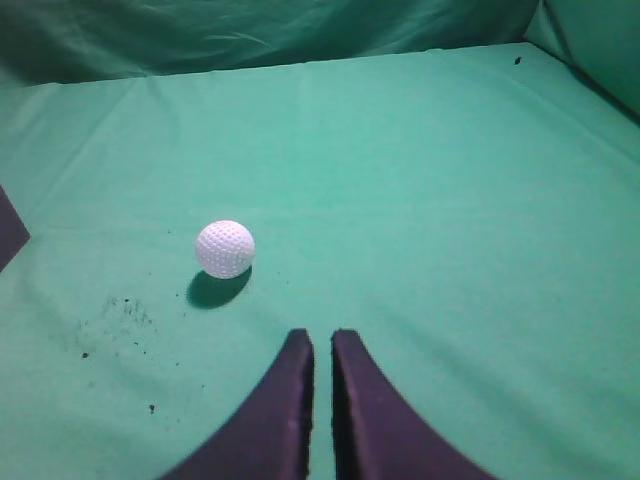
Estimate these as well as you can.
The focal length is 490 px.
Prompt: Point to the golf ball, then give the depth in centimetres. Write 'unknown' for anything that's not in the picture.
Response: (225, 249), 32 cm

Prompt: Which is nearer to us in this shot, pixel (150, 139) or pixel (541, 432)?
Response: The nearer one is pixel (541, 432).

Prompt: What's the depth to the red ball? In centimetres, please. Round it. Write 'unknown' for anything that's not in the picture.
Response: unknown

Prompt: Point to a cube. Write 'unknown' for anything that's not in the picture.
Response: unknown

